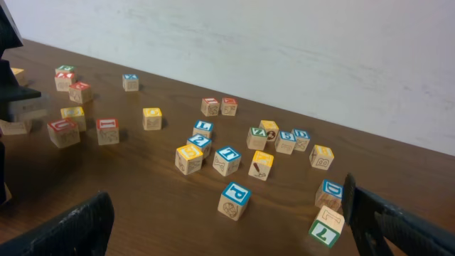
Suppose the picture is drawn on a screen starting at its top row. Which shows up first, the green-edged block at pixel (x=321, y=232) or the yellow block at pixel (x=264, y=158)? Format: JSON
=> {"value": "the yellow block"}
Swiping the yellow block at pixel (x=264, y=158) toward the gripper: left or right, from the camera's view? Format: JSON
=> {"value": "left"}
